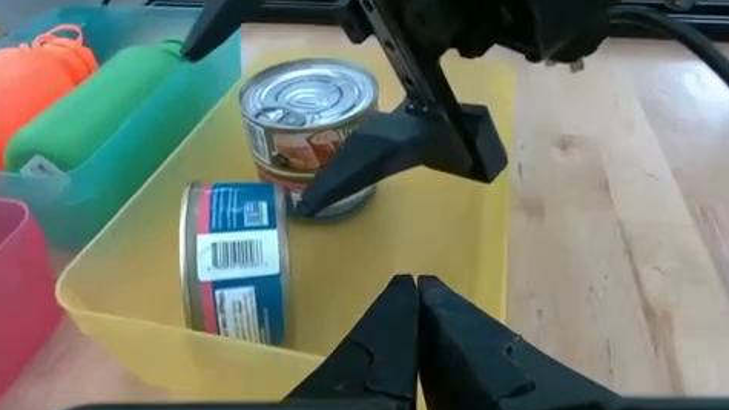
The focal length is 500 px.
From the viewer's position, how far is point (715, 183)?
0.336 metres

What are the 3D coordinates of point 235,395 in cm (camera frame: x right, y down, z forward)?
(-5.7, 8.4, 21.8)

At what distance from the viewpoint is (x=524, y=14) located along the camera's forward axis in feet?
0.579

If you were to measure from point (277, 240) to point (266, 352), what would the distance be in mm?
47

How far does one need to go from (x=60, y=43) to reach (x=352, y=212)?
29.0cm

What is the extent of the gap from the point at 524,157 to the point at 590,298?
0.432ft

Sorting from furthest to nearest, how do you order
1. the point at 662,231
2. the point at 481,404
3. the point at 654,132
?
the point at 654,132 > the point at 662,231 > the point at 481,404

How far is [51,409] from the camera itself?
235 mm

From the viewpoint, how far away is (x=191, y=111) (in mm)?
374

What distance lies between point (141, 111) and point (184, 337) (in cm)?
18.3

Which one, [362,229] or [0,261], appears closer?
[0,261]

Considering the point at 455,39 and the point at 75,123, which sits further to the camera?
the point at 75,123

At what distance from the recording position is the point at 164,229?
275 millimetres

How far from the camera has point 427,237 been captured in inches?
12.16

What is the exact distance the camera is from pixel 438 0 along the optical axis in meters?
0.200

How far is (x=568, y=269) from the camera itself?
28.4cm

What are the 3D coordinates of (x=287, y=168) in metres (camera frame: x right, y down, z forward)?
(-0.045, -0.022, 0.291)

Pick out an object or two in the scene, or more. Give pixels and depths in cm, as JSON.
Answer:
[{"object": "upright can", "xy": [310, 122], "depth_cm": 27.7}, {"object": "yellow bin", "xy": [479, 232], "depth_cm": 31.0}, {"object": "blue-labelled can", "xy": [234, 258], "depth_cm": 20.4}]
